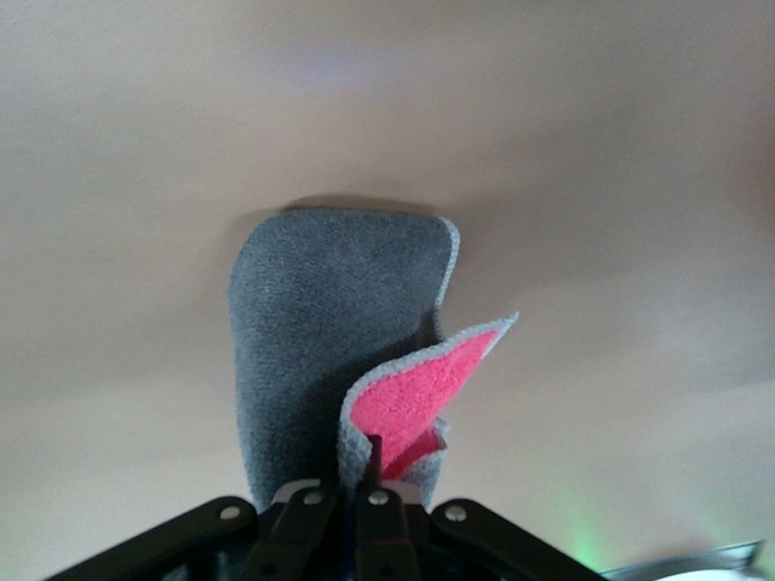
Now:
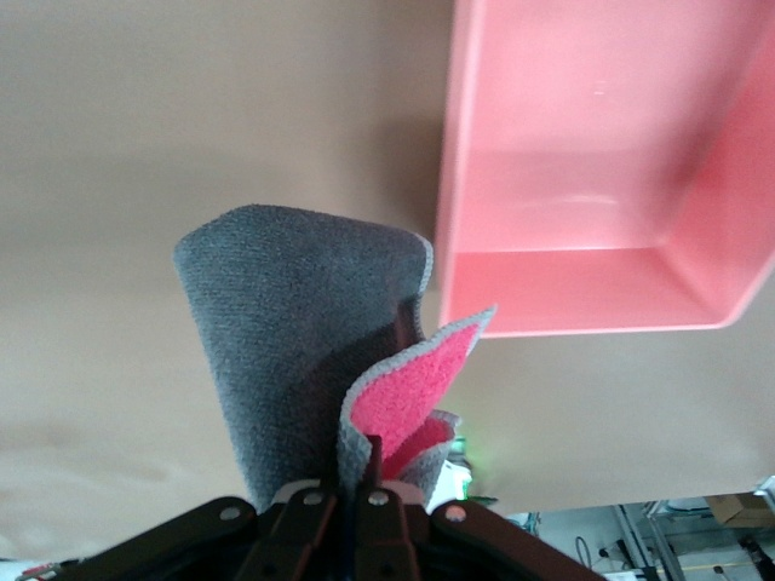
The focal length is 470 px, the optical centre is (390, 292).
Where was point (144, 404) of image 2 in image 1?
hidden
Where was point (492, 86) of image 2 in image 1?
out of view
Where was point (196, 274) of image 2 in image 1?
moved
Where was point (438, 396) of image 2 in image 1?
moved
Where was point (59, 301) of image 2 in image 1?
hidden
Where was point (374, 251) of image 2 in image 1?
moved
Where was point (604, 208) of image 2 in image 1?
out of view
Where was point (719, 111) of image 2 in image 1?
out of view
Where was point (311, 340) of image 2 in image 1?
moved
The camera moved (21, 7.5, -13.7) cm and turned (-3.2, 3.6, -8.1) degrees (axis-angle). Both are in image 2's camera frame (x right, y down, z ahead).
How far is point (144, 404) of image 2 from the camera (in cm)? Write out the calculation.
Same point in image 1: hidden, so can't triangulate
Depth by eye ~ 55.1 cm
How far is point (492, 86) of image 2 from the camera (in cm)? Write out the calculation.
Same point in image 1: out of view, so can't triangulate
Depth by eye ~ 34.1 cm
